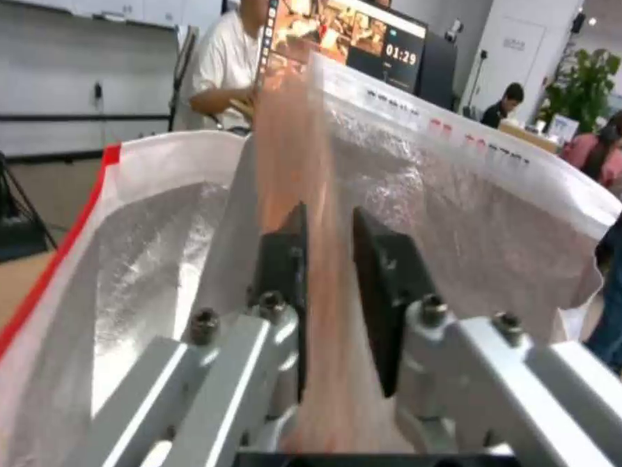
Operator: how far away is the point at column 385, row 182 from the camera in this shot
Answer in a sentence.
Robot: Along the camera's viewing axis, the point at column 385, row 182 is 27.5 cm out.
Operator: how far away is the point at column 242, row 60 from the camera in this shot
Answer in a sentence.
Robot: Along the camera's viewing axis, the point at column 242, row 60 is 184.2 cm out.
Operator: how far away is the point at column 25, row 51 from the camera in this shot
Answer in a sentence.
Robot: Along the camera's viewing axis, the point at column 25, row 51 is 203.2 cm out.
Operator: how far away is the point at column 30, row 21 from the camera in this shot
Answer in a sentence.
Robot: Along the camera's viewing axis, the point at column 30, row 21 is 200.0 cm out.
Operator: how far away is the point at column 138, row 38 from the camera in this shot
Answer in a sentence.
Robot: Along the camera's viewing axis, the point at column 138, row 38 is 252.8 cm out.
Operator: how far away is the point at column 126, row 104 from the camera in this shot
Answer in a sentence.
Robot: Along the camera's viewing axis, the point at column 126, row 104 is 263.0 cm out.
